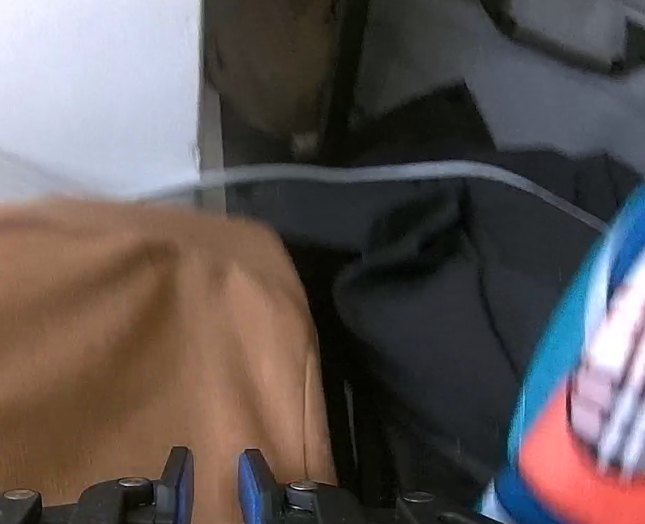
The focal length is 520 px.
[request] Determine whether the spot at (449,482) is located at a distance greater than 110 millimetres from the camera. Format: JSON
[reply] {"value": true}
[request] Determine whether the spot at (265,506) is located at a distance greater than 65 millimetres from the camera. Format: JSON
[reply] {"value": true}
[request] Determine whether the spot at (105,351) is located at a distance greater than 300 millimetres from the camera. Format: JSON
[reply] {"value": false}
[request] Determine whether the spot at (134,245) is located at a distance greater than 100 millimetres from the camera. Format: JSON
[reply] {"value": true}
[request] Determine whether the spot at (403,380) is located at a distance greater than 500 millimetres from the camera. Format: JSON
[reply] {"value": false}
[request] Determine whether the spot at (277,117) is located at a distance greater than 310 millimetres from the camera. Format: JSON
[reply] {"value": true}
